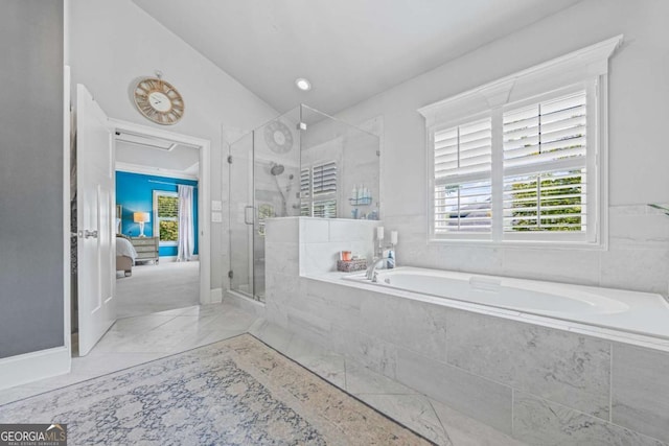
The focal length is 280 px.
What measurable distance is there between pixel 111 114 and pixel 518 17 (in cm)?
360

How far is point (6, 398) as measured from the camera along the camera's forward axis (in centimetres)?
143

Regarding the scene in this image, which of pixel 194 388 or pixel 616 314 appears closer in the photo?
pixel 616 314

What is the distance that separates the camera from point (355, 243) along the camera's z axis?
2.72 meters

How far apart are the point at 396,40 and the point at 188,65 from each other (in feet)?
7.83

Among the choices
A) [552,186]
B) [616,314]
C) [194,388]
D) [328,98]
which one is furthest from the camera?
[328,98]

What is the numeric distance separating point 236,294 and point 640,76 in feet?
12.2

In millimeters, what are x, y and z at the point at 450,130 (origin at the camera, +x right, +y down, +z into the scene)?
(1031, -830, 2465)

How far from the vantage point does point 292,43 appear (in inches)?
109

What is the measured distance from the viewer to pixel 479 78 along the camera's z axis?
89.9 inches

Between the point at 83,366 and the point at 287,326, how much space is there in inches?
53.2

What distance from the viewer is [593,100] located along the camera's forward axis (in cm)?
178

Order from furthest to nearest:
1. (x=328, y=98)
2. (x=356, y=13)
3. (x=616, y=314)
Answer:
(x=328, y=98) > (x=356, y=13) > (x=616, y=314)

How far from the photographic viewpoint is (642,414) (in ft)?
2.95

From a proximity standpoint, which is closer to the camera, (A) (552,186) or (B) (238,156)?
(A) (552,186)

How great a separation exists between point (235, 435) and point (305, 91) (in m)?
3.26

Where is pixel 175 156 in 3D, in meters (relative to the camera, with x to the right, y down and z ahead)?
(-3.61, -1.52, 6.26)

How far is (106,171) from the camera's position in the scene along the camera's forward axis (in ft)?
8.04

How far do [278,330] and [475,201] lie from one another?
2005 mm

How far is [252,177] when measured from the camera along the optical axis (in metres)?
3.15

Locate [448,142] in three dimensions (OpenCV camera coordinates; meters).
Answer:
(1.03, -0.72, 2.47)

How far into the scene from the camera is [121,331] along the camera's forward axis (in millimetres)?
2377

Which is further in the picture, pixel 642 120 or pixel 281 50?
pixel 281 50
